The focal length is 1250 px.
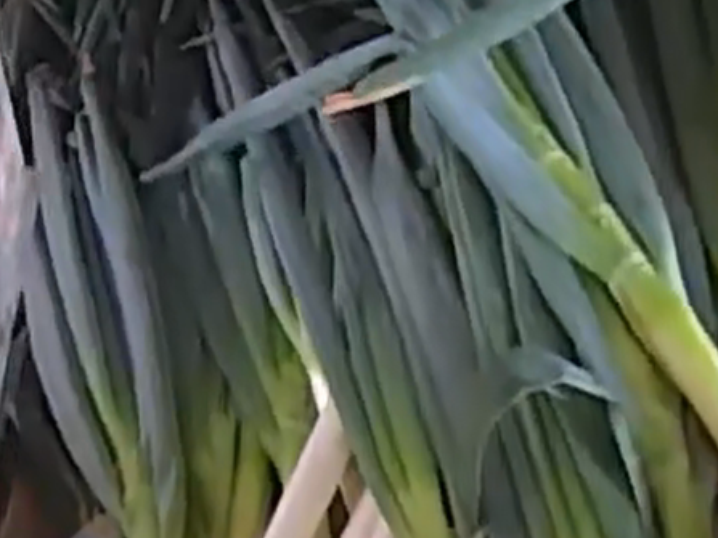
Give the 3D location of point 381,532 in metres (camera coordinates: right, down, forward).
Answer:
(0.012, 0.141, 0.666)

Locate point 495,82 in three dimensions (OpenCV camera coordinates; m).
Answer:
(0.074, -0.101, 0.687)

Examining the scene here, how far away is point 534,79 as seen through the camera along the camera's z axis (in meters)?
0.688

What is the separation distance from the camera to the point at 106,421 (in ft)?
2.673

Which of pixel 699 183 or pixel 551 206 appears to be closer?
pixel 551 206

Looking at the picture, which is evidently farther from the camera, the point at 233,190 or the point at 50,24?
the point at 50,24

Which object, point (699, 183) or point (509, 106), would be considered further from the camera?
point (699, 183)

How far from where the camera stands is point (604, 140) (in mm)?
734

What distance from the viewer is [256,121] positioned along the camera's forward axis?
2.602ft

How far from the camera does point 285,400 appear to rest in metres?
0.804

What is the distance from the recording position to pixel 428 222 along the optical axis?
785 millimetres

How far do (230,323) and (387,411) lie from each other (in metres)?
0.170

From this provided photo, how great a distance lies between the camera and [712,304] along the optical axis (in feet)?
2.746

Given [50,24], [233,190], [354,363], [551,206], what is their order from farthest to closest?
[50,24], [233,190], [354,363], [551,206]

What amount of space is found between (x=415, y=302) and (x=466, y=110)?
0.138 metres

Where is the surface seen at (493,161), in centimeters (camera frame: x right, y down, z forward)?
(7.2, -5.7, 67.3)

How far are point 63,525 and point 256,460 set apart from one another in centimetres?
12.9

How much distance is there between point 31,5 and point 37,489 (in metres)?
0.489

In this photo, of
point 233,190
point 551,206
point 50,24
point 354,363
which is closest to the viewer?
point 551,206

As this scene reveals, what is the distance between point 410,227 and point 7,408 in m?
0.319

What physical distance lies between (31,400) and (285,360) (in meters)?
0.196

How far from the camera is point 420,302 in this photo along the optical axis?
757mm

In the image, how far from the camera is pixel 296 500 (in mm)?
716
